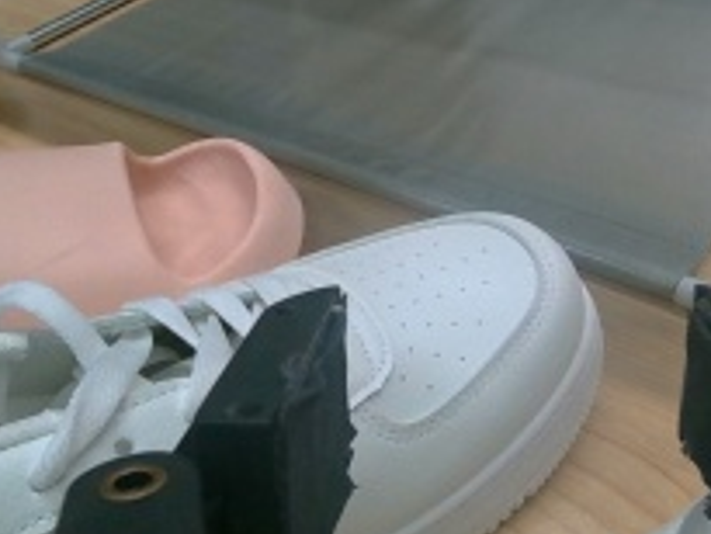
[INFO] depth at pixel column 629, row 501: 213 millimetres
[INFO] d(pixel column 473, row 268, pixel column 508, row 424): 46 millimetres
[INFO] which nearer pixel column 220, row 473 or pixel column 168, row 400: pixel column 220, row 473
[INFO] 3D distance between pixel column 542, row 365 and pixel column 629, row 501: 53 millimetres
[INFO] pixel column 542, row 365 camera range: 202 millimetres
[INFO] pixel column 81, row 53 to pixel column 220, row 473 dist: 483 millimetres
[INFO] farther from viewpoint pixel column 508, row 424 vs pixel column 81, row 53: pixel column 81, row 53
